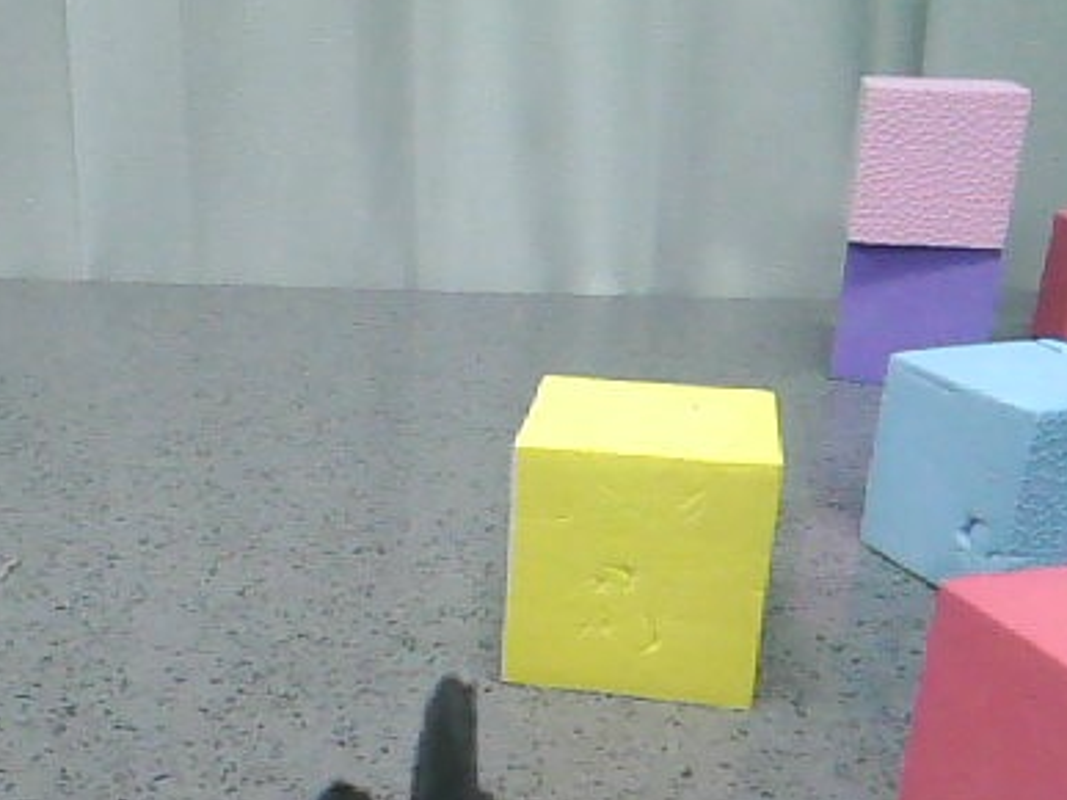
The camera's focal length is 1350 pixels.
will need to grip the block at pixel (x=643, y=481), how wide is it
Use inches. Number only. 2.3
